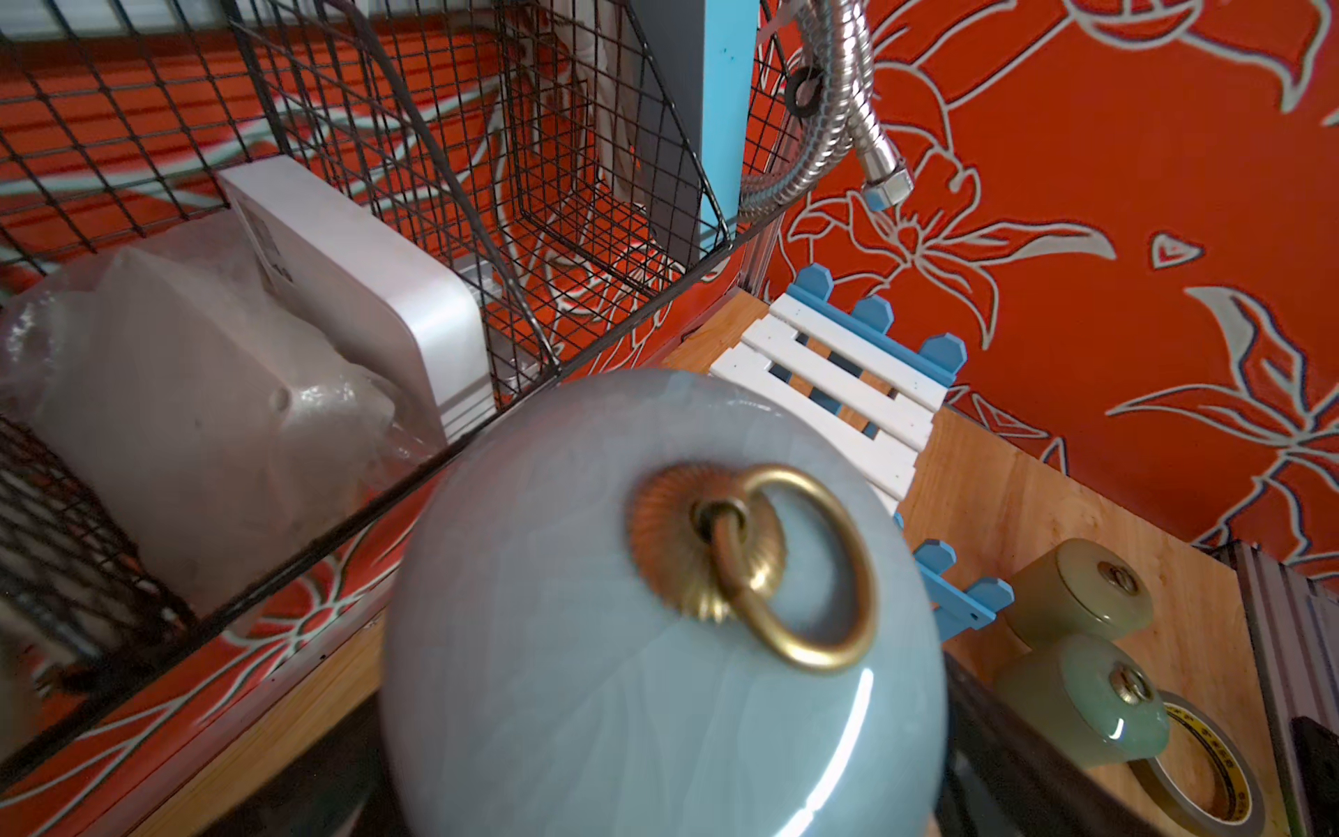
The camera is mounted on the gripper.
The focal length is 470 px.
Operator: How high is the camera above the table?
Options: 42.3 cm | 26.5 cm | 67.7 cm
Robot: 42.3 cm
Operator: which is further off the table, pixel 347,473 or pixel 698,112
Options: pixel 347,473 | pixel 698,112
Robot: pixel 698,112
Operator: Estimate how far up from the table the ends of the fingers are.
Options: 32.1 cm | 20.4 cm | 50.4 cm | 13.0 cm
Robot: 32.1 cm
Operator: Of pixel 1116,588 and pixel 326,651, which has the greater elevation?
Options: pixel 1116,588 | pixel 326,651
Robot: pixel 1116,588
